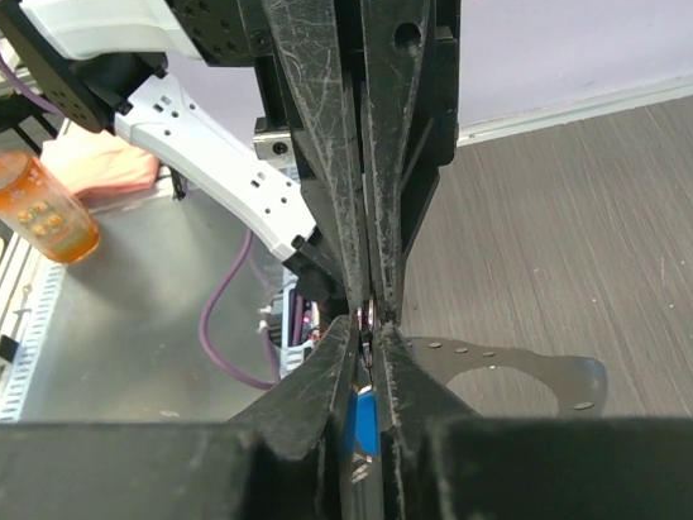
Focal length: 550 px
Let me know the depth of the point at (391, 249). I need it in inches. It's 6.0 inches away.
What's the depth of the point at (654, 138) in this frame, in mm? Approximately 655 millimeters.
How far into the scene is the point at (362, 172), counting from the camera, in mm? Roughly 157 millimeters from the viewpoint.
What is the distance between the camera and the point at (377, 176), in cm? It's roughly 15.3 centimeters from the lens.
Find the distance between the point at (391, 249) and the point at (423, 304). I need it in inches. Just about 18.5 inches.
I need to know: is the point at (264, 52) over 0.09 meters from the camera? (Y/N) Y.
